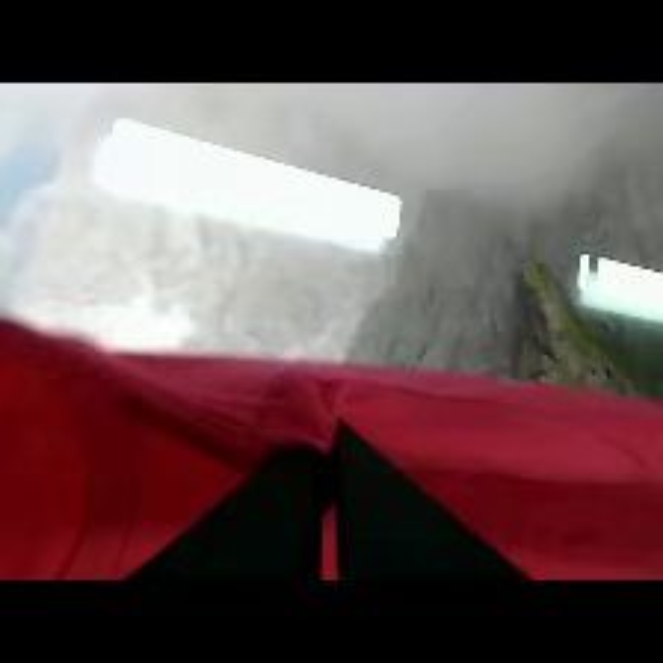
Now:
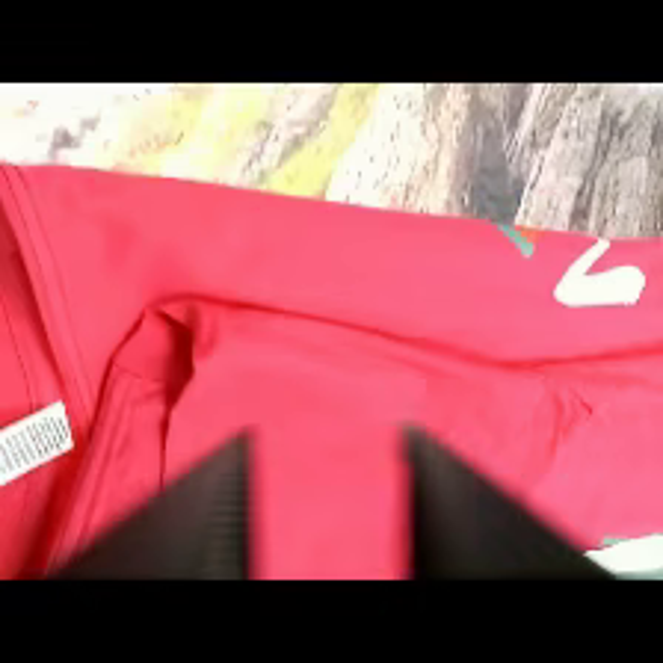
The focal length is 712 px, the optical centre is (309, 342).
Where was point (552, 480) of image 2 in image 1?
out of view
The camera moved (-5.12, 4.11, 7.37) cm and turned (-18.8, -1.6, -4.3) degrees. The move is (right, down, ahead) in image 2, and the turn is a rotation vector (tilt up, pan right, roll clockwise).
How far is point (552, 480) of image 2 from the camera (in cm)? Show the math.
In image 1: out of view, so can't triangulate
Depth ≈ 40.1 cm
